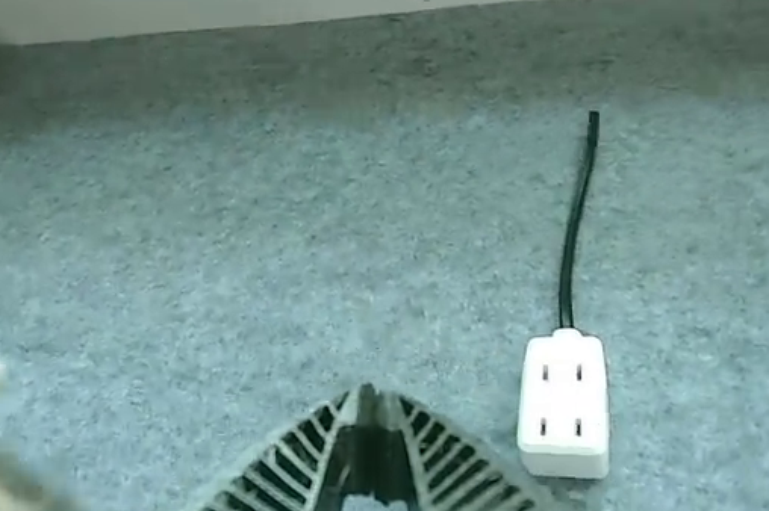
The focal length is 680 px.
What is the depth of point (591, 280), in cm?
28.8
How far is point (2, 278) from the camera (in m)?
0.375
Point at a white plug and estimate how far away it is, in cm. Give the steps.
Pixel: (565, 419)
Edge pixels: (563, 328), (563, 476)
Size in the image = 476 − 328 = 148 px
Actual size ≈ 5.3 cm
Distance from the camera = focal length × actual size / size in the image = 680 × 5.3 / 148 = 24.4 cm
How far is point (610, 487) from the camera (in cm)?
23.3
